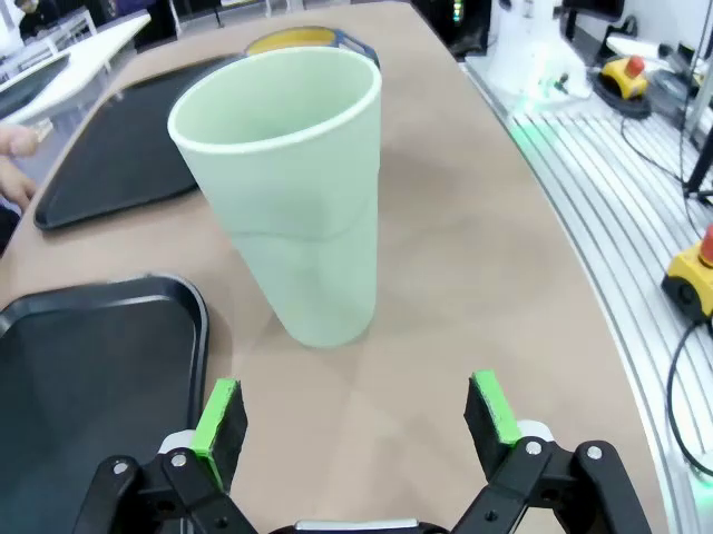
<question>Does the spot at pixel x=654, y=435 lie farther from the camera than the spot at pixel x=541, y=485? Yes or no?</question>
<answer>yes</answer>
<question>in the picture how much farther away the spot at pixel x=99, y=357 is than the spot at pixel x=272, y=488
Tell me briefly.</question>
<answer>Approximately 57 millimeters.</answer>
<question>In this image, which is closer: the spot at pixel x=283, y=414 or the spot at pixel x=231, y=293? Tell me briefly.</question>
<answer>The spot at pixel x=283, y=414, it seems.</answer>
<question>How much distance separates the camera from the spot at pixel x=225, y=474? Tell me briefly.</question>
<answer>The spot at pixel x=225, y=474 sits about 103 millimeters away.</answer>
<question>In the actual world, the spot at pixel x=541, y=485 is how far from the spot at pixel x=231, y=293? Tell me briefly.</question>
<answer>roughly 248 millimeters</answer>
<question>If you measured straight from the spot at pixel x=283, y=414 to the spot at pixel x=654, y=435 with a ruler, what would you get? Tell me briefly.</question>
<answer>They're about 361 millimeters apart.</answer>
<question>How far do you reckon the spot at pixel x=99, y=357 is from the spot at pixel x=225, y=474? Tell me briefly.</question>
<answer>That's roughly 221 millimeters.</answer>
